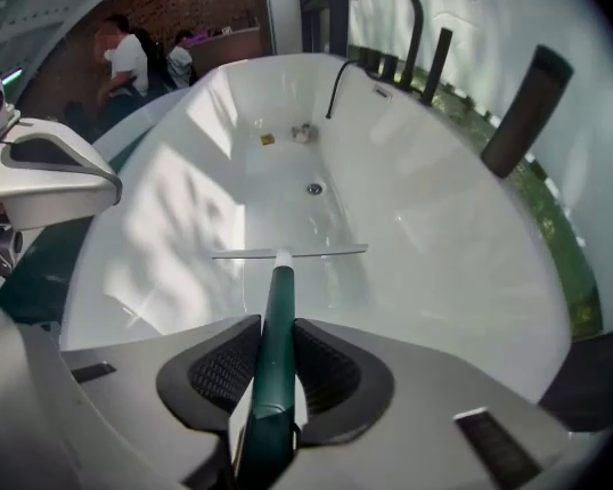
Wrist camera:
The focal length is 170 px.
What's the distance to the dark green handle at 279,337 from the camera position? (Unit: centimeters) Roughly 10.6 centimeters
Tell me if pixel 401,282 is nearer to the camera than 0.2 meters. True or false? False
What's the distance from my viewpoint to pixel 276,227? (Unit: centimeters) Roughly 63.5 centimeters
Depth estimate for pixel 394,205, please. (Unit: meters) Roughly 0.430 meters
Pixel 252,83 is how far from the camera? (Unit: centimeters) Roughly 67.1 centimeters
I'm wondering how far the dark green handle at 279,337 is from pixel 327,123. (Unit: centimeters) Roughly 89.1 centimeters
